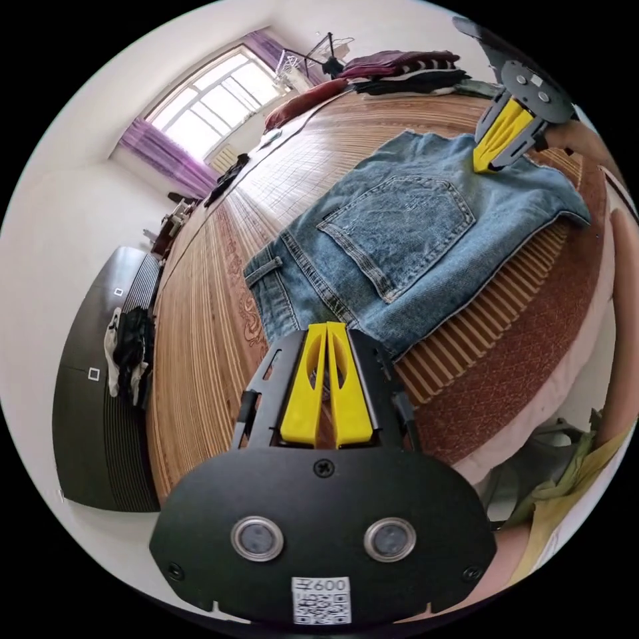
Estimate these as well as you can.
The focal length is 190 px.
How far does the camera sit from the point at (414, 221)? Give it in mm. Roughly 252 mm from the viewpoint.
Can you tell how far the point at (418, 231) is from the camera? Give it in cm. It's roughly 24.4 cm from the lens.
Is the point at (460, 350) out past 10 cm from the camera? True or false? true
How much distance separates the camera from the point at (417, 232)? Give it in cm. 24.4 cm, roughly.
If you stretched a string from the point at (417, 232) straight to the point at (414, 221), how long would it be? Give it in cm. Roughly 2.6 cm in a straight line.
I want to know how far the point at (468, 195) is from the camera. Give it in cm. The point at (468, 195) sits about 21.0 cm away.
